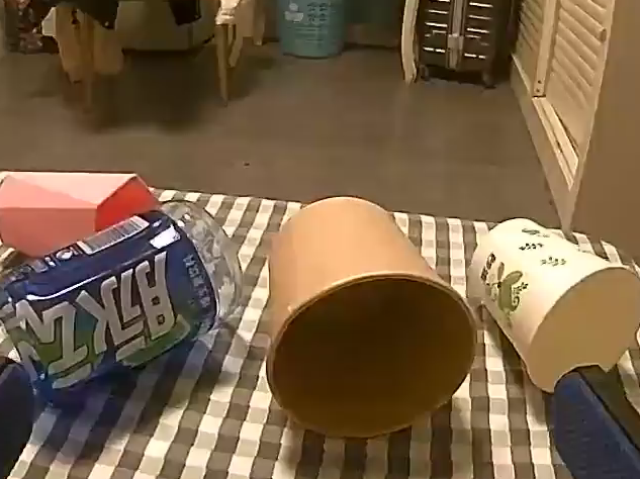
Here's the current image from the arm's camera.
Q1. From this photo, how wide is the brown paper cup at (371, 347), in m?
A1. approx. 0.087 m

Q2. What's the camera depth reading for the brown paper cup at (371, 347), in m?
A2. approx. 0.309 m

